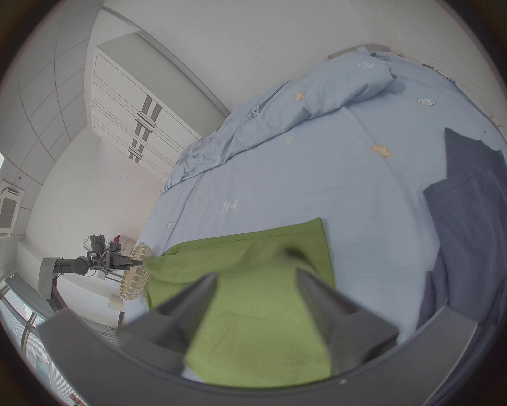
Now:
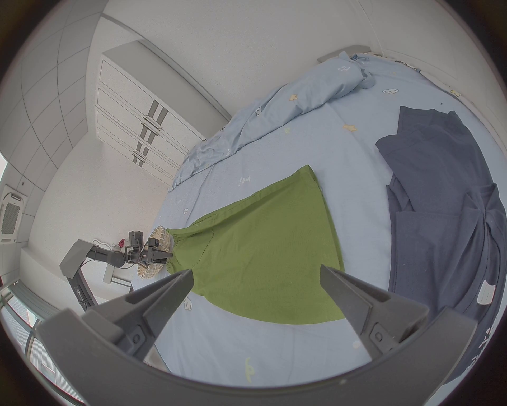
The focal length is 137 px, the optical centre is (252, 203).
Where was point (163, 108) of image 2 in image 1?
[157, 104]
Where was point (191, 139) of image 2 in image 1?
[186, 137]
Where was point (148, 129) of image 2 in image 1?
[142, 126]
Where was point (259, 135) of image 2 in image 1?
[255, 142]
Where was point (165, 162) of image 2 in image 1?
[161, 160]
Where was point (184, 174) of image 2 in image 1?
[175, 177]
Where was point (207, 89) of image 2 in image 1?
[206, 84]
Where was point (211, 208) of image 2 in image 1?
[191, 233]
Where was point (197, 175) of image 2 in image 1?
[186, 182]
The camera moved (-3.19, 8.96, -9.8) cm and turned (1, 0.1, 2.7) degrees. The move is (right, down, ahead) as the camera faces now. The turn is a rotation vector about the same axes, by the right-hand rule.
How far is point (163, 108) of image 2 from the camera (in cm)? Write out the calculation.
Match in image 1: (157, 104)
Lens distortion: too large to triangulate
Estimated depth ≈ 98.7 cm
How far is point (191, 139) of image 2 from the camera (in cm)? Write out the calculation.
Match in image 1: (186, 137)
Lens distortion: too large to triangulate
Estimated depth ≈ 130.7 cm
